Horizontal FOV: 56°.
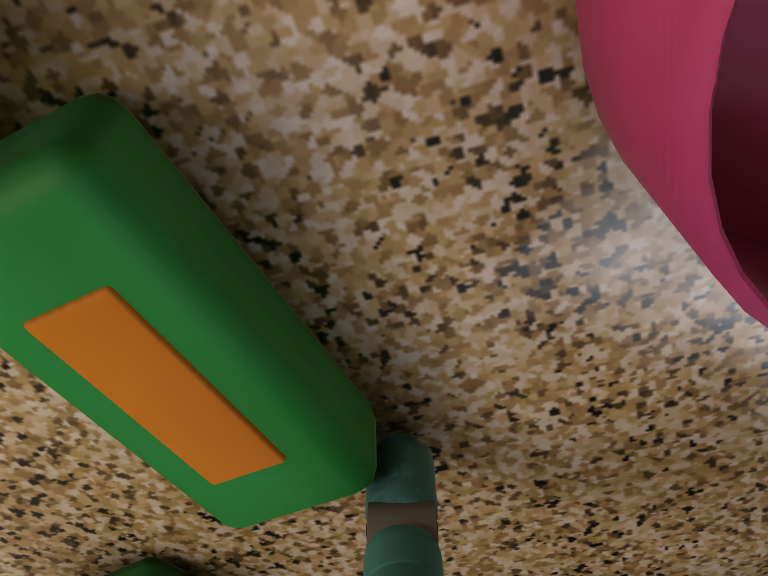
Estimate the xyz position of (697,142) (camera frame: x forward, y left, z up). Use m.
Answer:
(0.110, -0.048, 0.022)

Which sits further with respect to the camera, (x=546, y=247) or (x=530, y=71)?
(x=546, y=247)

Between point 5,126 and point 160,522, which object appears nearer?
point 5,126

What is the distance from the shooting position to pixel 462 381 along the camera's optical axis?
0.739ft

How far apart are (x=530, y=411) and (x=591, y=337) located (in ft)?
0.121

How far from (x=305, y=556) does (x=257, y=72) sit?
0.211 metres

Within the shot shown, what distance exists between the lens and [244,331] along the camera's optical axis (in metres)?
0.168

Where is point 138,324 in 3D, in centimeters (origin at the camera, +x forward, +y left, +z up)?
(15.8, 5.4, -0.8)

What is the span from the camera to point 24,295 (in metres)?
0.153

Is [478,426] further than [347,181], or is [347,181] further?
[478,426]

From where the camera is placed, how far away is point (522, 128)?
16.6 centimetres

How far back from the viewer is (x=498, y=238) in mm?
188

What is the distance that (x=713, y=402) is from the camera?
9.26 inches

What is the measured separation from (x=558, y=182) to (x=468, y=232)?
2.6cm

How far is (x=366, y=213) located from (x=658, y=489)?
0.168 metres

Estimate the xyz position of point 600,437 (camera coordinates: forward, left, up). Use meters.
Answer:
(0.246, -0.074, -0.051)

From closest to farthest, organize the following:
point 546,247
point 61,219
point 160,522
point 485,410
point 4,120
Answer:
point 61,219 < point 4,120 < point 546,247 < point 485,410 < point 160,522

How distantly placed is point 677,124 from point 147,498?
22.8cm

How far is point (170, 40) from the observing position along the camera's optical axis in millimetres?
150

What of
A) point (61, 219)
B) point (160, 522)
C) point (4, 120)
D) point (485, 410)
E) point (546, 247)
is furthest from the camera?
point (160, 522)

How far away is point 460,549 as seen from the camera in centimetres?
29.5

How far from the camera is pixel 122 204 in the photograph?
142 mm

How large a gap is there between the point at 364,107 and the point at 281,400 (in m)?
0.074
